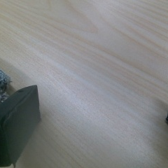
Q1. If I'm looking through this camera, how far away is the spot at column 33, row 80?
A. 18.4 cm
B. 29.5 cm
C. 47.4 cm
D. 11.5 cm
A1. D

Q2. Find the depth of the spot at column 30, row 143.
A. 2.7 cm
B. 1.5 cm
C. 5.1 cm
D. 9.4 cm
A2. D

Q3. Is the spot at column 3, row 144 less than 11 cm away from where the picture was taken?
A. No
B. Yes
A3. B

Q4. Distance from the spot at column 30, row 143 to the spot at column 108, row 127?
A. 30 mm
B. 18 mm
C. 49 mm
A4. C

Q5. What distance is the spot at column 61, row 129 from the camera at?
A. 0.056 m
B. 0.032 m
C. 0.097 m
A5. C

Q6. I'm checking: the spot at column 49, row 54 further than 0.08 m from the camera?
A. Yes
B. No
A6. A

